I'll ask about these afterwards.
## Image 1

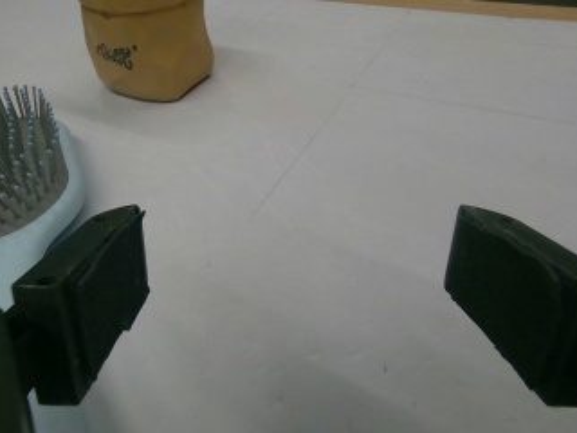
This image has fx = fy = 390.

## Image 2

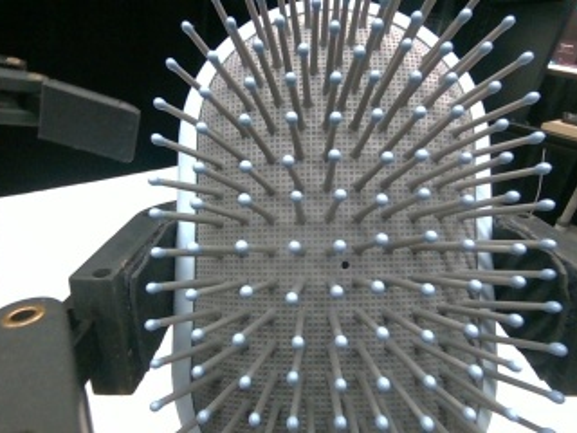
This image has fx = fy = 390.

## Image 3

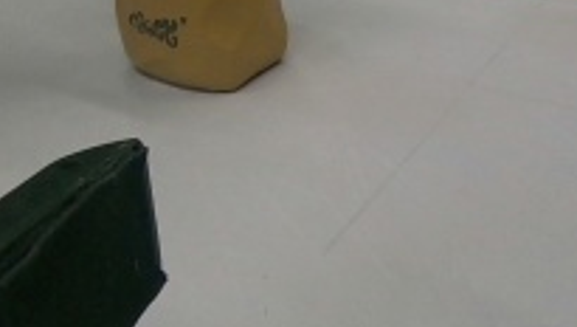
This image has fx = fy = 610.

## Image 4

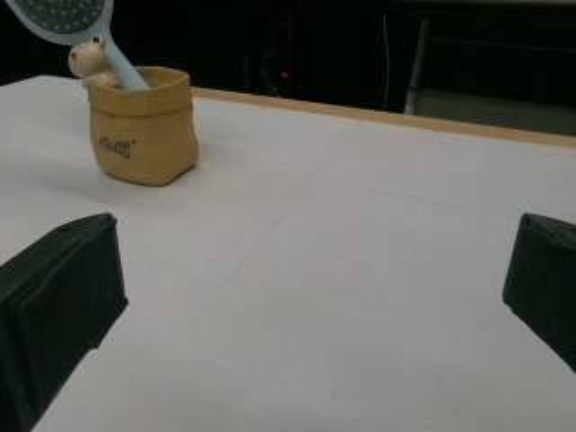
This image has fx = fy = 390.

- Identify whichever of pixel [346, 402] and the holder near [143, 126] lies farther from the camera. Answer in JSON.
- {"result": "holder near [143, 126]"}
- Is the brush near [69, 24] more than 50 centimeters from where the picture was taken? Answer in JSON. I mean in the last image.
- {"result": false}
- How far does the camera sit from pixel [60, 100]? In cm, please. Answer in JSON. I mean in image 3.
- {"result_cm": 32.3}
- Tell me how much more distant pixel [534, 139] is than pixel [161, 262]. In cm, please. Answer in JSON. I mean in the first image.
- {"result_cm": 4.4}
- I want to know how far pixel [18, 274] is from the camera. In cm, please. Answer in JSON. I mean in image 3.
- {"result_cm": 6.8}
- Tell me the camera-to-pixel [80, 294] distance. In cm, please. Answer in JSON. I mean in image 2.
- {"result_cm": 6.3}
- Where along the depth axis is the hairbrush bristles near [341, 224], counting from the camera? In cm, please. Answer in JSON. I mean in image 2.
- {"result_cm": 8.1}
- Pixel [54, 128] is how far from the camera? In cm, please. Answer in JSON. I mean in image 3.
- {"result_cm": 30.0}
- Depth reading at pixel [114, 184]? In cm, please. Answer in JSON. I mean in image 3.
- {"result_cm": 8.5}
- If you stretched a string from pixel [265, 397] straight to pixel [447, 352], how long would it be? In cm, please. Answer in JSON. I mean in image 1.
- {"result_cm": 6.2}
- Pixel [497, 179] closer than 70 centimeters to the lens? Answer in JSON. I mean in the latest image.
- {"result": true}
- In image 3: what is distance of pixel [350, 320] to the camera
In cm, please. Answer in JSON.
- {"result_cm": 18.7}
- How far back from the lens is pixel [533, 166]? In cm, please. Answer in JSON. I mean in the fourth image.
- {"result_cm": 33.3}
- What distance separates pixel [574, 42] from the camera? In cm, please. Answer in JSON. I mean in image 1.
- {"result_cm": 28.6}
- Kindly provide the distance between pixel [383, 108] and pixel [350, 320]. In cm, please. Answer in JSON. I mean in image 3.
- {"result_cm": 12.6}
